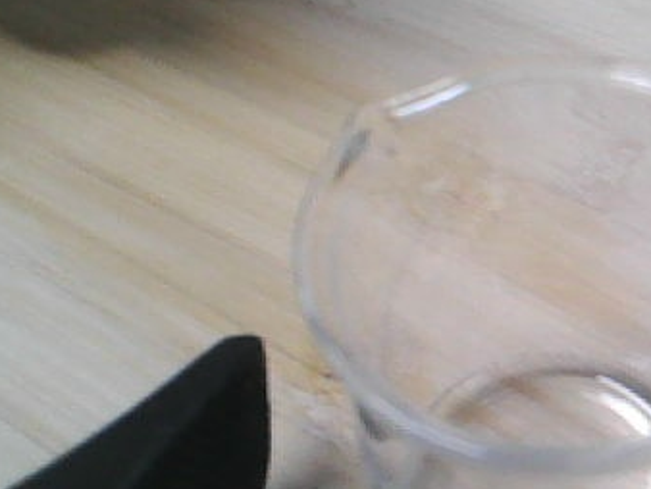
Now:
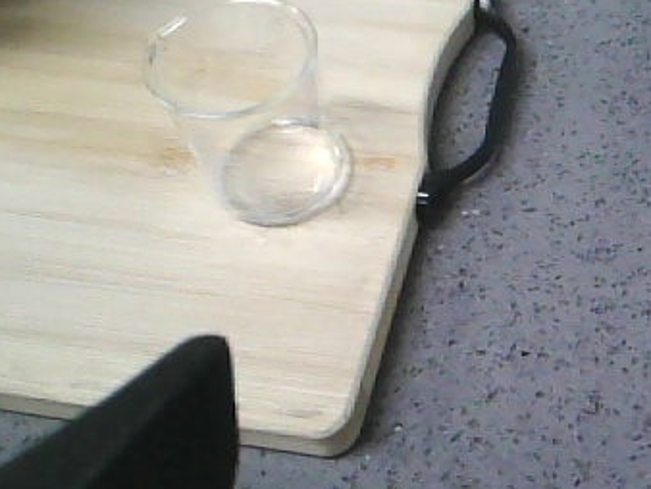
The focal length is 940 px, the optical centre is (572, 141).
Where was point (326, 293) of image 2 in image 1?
out of view
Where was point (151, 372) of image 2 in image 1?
on the gripper
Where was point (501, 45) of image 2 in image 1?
out of view
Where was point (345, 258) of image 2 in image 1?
out of view
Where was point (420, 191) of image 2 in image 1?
out of view
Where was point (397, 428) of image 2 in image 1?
out of view
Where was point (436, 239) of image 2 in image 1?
out of view
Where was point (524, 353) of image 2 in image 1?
out of view
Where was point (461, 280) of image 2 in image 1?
out of view
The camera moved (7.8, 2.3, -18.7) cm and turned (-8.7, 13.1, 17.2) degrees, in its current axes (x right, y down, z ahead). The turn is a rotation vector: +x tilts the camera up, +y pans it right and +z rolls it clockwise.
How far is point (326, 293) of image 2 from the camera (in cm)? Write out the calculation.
In image 1: out of view, so can't triangulate
Estimated depth: about 28.7 cm
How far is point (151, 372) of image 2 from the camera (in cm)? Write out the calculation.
In image 1: it moves with the camera, so can't triangulate
Estimated depth: about 10.2 cm
